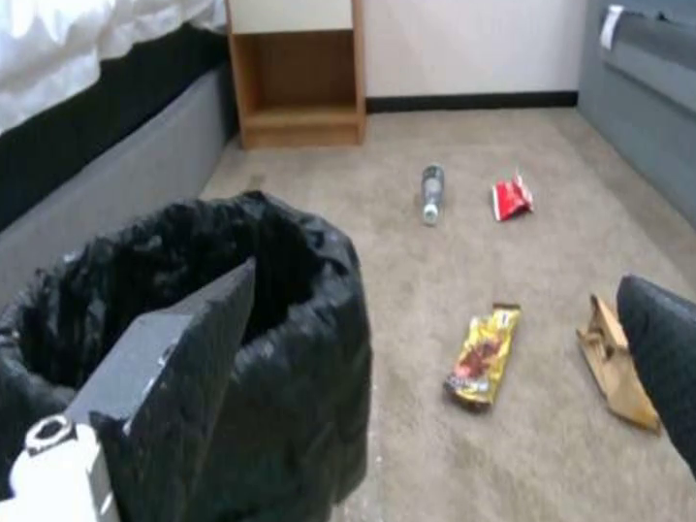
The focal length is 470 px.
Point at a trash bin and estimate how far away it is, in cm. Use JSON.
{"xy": [285, 407], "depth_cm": 34.1}
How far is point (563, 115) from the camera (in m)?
1.761
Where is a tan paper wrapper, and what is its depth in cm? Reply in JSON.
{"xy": [616, 373], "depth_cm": 67.1}
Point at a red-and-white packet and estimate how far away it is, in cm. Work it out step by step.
Location: (512, 198)
Endpoints: (493, 204), (528, 190)
Size in pixels = √((528 − 493)² + (204 − 190)²) = 38 px
Physical size ≈ 8.7 cm
Distance = focal length × physical size / size in pixels = 470 × 8.7 / 38 = 107.6 cm
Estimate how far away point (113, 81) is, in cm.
96.4
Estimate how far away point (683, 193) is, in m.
1.100
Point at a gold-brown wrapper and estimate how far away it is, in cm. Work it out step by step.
Location: (486, 355)
Endpoints: (462, 345), (507, 360)
Size in pixels = √((507 − 462)² + (360 − 345)²) = 47 px
Physical size ≈ 7.4 cm
Distance = focal length × physical size / size in pixels = 470 × 7.4 / 47 = 74.0 cm
